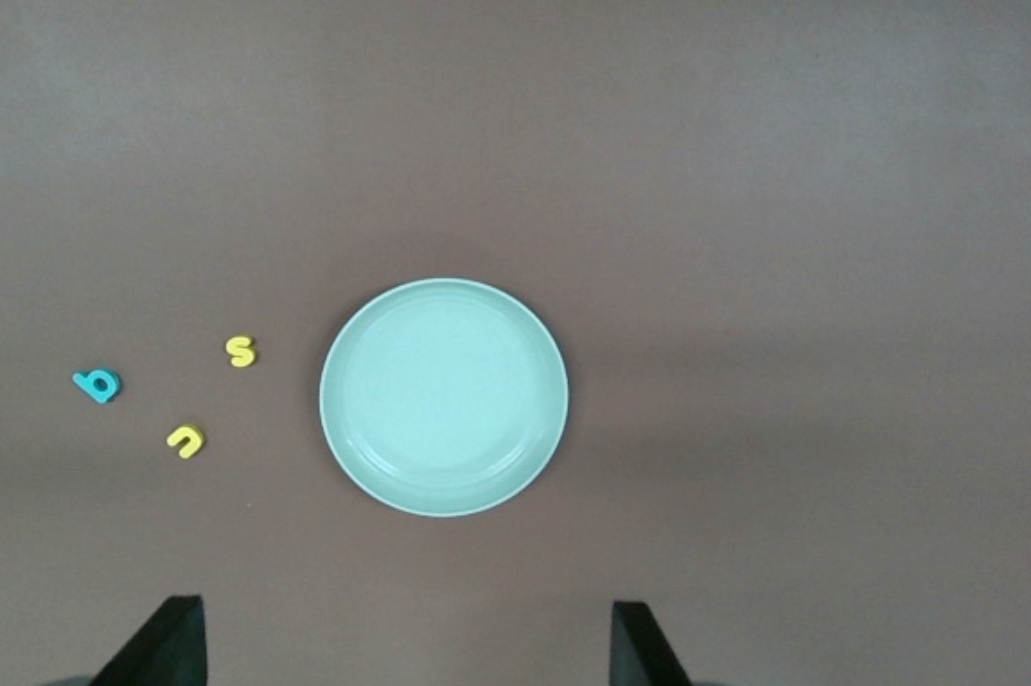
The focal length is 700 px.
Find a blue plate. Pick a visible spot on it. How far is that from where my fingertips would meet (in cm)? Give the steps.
Where the fingertips would meet: at (414, 616), depth ≈ 16.4 cm
Blue plate: at (442, 379), depth ≈ 57.5 cm
Forward = object depth - fingertip depth = 57.5 - 16.4 = 41.1 cm
Right of the fingertips ≈ -0.4 cm
Down from the fingertips ≈ -4.7 cm
Straight-line distance = √(forward² + right² + down²) = √(41.1² + (-0.4)² + (-4.7)²) = 41.4 cm
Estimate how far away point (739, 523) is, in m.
0.621
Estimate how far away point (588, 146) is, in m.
0.537
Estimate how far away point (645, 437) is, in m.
0.598
